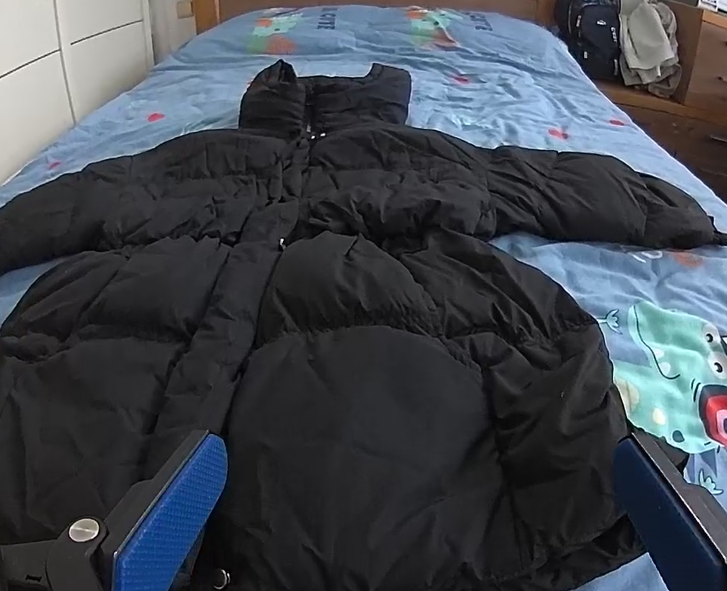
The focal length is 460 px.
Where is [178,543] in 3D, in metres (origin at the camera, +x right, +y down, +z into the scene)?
(-0.042, 0.053, 0.084)

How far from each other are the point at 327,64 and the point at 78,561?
1.328 m

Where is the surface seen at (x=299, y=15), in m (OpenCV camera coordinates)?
(-0.266, -1.038, 1.464)

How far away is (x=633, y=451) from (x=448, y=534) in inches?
5.79

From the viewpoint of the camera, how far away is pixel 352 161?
0.598m

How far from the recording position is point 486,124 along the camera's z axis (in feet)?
2.599

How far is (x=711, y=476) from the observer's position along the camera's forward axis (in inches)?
10.02

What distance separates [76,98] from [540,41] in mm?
1656

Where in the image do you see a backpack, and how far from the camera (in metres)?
(594, 26), 1.375 metres

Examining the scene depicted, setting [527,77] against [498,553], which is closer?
[498,553]

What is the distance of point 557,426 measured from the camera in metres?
0.223

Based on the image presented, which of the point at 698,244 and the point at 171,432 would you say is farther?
the point at 698,244

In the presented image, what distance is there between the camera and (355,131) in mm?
622

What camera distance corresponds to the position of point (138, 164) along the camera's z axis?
626 mm

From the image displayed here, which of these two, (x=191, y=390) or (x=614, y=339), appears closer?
(x=191, y=390)

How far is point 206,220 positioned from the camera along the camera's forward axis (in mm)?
468

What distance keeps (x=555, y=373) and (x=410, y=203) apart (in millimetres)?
229

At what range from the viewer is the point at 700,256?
1.481 ft
